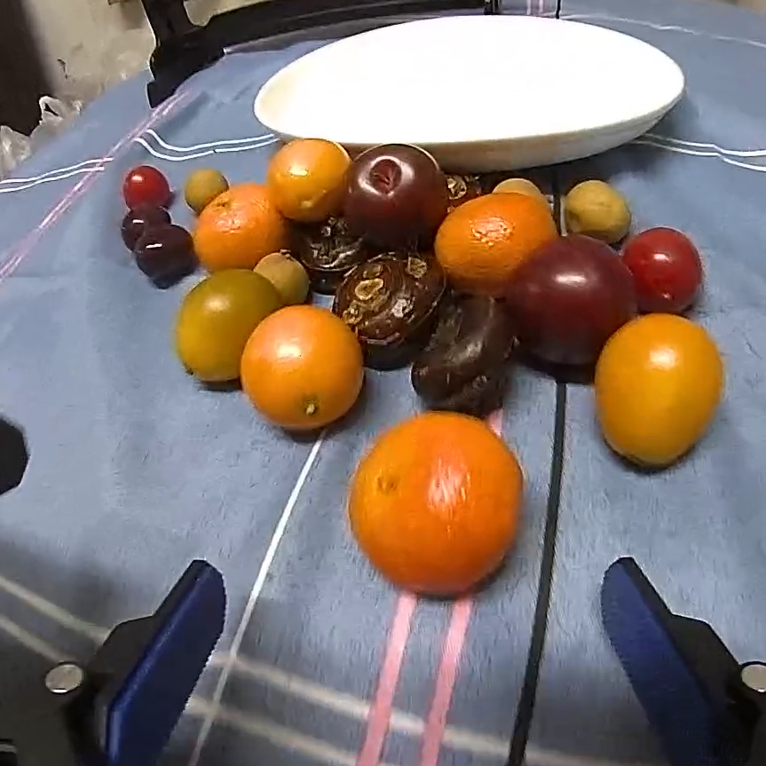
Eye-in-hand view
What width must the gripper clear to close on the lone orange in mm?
40 mm or so.
